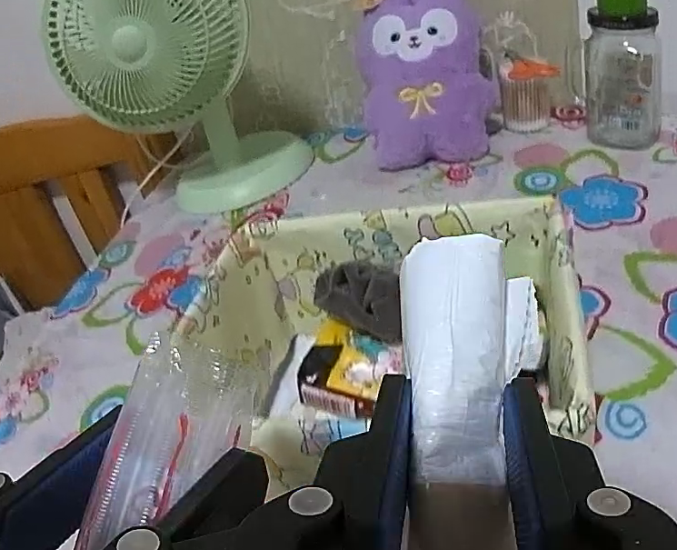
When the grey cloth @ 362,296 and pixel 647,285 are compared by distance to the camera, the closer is the grey cloth @ 362,296.
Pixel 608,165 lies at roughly 18.9 inches from the camera.
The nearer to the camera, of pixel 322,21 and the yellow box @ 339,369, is the yellow box @ 339,369.
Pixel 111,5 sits 17.2 inches from the camera.
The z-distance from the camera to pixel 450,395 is 4.6 inches.
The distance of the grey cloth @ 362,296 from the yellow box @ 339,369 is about 1.6 inches.
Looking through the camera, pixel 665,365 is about 11.4 inches away.
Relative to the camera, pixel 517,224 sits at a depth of 11.7 inches.
